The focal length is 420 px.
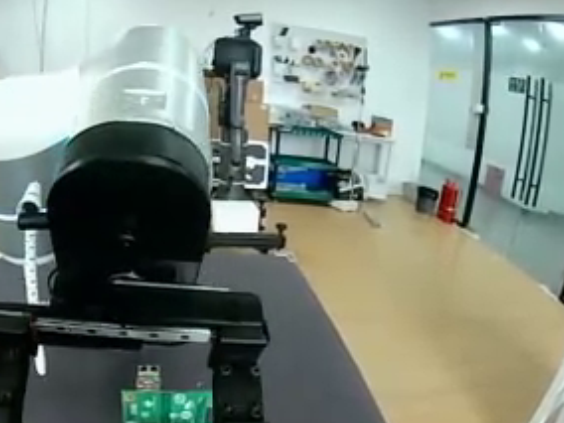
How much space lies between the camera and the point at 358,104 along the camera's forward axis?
14.839 ft

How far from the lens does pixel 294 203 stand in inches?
158.36

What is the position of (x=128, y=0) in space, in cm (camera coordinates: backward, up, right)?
(-354.8, 212.9, -131.8)

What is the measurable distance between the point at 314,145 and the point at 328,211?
805 mm

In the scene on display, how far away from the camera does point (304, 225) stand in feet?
11.27

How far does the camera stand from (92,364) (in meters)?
0.45

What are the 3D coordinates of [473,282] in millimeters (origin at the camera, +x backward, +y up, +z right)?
(-2856, -442, 1443)

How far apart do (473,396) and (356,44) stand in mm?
3736

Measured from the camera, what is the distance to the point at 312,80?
4.30 meters

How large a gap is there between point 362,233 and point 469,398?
1.95 m

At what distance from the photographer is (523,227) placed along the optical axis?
362.8cm

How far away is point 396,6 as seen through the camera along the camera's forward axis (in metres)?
4.36

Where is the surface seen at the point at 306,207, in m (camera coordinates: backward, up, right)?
(-3.944, 0.041, 0.233)

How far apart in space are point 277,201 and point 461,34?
2.98 metres

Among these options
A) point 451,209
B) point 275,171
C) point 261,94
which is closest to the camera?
point 261,94

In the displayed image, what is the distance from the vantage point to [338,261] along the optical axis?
9.322 feet

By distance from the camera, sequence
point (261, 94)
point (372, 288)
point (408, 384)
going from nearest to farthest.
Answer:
point (408, 384) < point (372, 288) < point (261, 94)

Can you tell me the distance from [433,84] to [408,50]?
0.51 metres

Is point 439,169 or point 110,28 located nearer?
point 110,28

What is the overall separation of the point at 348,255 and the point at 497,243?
202.1 cm

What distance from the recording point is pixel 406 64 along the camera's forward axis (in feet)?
15.01

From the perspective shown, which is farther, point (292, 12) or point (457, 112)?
point (457, 112)
